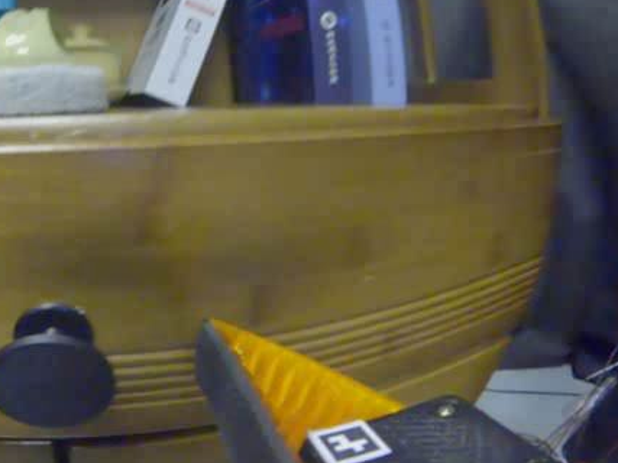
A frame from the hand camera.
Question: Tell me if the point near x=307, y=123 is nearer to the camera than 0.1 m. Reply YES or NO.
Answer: NO

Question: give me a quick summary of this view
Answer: A gripper with an orange inner pad is in front of a wooden drawer with a round black knob, and there are boxes and other items on the shelf above.

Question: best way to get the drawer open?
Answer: grip the knob, pull straight out

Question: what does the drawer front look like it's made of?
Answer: It looks like varnished wood.

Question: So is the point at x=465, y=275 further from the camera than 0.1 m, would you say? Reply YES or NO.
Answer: YES

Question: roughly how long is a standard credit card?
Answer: A standard credit card is about 8.6 cm long.

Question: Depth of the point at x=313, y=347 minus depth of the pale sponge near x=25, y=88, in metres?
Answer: 0.054 m farther.

